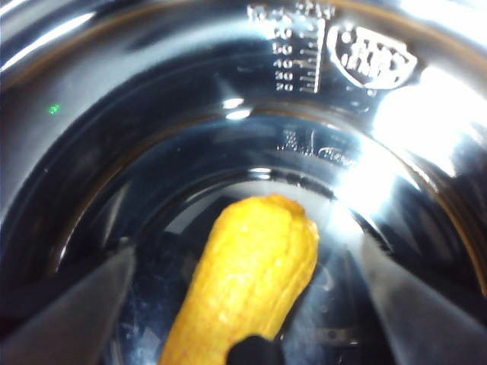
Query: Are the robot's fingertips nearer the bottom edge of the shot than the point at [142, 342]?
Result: No.
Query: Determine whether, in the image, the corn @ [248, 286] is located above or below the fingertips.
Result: Below.
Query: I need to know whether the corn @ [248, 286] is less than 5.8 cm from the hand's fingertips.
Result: Yes.
